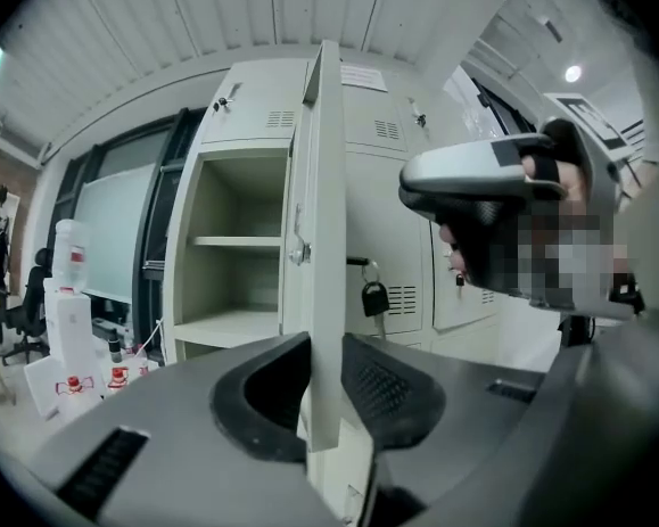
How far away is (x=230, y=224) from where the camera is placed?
23.06 inches

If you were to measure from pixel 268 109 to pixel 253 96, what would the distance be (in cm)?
9.2

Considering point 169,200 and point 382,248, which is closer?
point 382,248

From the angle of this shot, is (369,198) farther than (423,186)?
Yes

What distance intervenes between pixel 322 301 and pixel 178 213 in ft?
1.35

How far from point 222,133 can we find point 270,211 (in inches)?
14.96

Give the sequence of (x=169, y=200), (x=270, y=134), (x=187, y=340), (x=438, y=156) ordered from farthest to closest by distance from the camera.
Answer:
(x=169, y=200) → (x=270, y=134) → (x=187, y=340) → (x=438, y=156)

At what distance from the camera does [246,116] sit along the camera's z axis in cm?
33.6

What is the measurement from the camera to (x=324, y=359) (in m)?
0.11

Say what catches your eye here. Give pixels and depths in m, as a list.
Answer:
- open locker door (322,212): 0.109 m
- locker shelves (233,240): 0.368 m

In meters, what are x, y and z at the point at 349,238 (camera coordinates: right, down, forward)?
(0.042, -0.052, 0.350)

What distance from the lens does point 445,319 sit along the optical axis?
36.0 cm

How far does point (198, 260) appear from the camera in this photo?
385 millimetres

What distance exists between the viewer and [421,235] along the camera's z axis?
372 millimetres

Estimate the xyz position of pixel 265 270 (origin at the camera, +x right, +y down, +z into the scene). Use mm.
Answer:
(-266, 31, 692)

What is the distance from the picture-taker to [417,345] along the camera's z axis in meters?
0.36

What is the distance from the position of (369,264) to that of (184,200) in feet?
1.44

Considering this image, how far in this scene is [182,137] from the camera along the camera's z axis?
1.02 m
